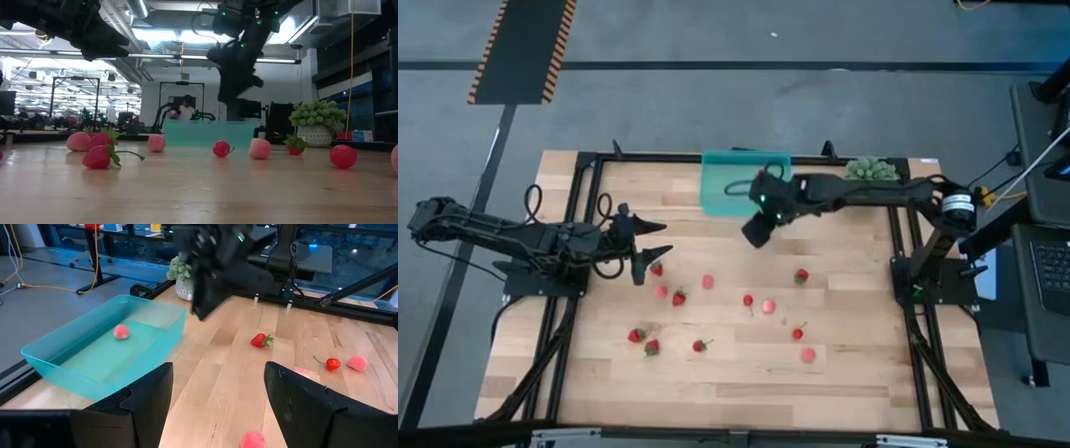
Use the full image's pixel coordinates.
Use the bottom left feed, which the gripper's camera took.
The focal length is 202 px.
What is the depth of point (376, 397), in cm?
36.4
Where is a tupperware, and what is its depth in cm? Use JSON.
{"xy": [93, 367], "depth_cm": 38.3}
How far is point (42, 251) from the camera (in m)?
4.433
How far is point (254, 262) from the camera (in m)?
0.957
